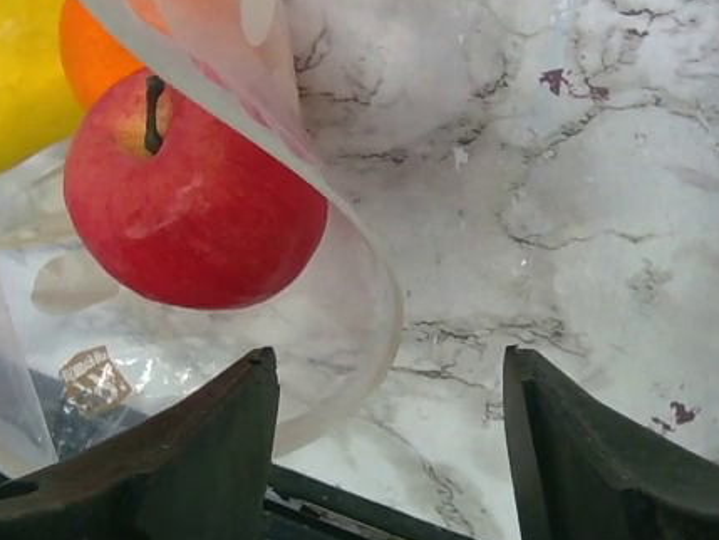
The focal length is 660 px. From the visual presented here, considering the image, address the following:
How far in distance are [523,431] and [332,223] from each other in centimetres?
18.7

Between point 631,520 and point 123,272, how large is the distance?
16.2 centimetres

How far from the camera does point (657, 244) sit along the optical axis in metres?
0.232

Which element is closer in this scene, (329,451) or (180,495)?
(180,495)

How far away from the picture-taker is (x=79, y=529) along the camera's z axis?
2.58 inches

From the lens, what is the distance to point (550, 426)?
9.8 cm

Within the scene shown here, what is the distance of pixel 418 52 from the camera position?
0.845 feet

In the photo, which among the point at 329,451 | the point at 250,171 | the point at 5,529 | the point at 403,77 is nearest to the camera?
the point at 5,529

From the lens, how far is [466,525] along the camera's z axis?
30.4cm

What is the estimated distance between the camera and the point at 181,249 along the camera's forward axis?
0.604 ft

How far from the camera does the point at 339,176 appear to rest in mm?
288

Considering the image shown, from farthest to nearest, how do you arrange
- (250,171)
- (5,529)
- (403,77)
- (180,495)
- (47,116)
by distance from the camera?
(47,116) > (403,77) > (250,171) > (180,495) > (5,529)

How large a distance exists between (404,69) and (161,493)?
8.35 inches

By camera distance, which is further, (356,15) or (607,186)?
(356,15)

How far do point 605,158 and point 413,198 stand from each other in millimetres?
80

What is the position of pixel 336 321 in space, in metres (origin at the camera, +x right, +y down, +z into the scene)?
(-0.010, 0.024, 0.309)

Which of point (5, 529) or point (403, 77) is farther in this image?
point (403, 77)

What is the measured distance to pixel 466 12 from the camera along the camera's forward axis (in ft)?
0.803

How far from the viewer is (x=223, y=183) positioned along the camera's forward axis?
18.0 centimetres

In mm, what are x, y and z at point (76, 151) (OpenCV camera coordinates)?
(-81, -34, 197)

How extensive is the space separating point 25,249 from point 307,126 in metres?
0.209

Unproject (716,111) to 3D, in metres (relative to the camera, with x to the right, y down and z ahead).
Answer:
(0.121, -0.054, 0.213)

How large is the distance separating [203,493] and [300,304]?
0.710 feet
